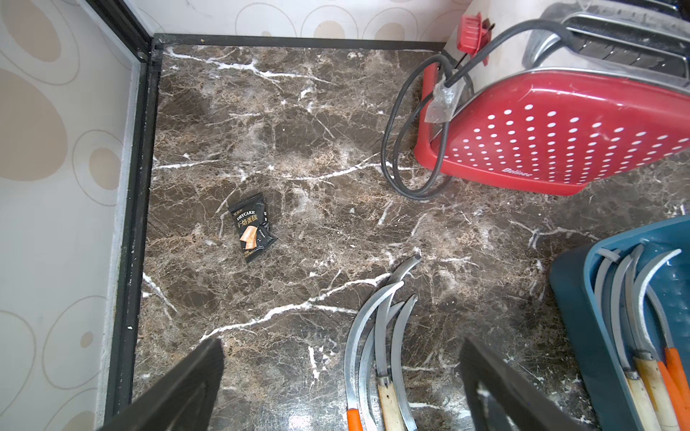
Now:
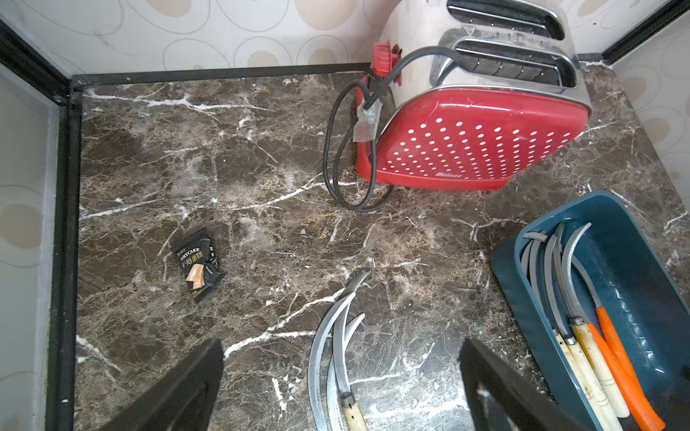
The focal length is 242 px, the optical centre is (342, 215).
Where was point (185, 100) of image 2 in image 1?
[253, 66]
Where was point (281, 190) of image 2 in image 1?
[334, 166]
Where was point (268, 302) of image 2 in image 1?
[312, 273]
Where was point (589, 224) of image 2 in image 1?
[677, 251]
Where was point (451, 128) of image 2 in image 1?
[540, 118]
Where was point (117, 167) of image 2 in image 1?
[187, 124]
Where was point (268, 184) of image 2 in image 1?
[323, 158]
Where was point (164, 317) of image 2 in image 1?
[217, 270]
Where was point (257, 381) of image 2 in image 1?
[294, 346]
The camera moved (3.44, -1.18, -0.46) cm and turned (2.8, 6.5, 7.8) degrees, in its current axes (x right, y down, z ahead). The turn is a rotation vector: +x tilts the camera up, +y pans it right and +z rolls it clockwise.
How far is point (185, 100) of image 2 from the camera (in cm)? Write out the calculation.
Match in image 1: (253, 66)
Lens distortion: small, but non-square pixels can throw off triangulation
Depth ~ 39.4 cm
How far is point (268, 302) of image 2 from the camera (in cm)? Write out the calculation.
Match in image 1: (312, 273)
Lens distortion: small
Without the rotation = (312, 273) rotated by (-2.8, -6.5, -7.8) degrees = (292, 292)
Disparity in x = 292 - 268 = 24 px
Pixels from centre = 292 - 342 = -50 px
Depth = (focal length * move right - pixels from centre * move ahead) / disparity = (242 * 3.44 - (-50) * (-0.46)) / 24 = (832.48 - 23) / 24 = 809.48 / 24 = 33.7 cm
